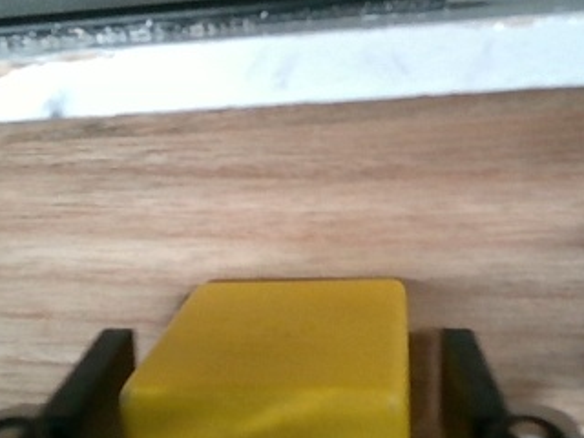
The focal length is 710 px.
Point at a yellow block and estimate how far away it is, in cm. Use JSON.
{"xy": [269, 409], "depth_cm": 11.9}
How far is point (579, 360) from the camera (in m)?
0.16
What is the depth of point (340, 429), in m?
0.12
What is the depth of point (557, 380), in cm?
16.0
